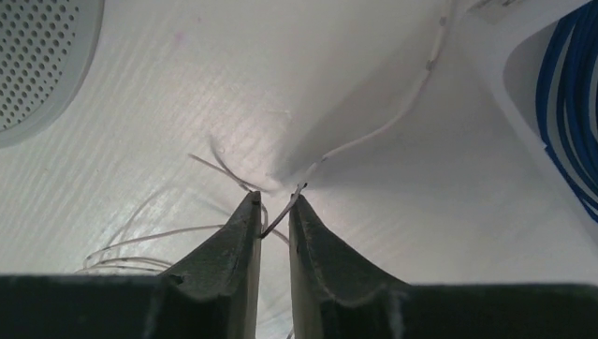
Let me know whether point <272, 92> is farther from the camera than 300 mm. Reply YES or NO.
NO
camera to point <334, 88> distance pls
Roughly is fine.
14 cm
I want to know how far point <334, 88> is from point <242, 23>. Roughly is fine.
4 cm
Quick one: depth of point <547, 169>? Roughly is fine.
13 cm
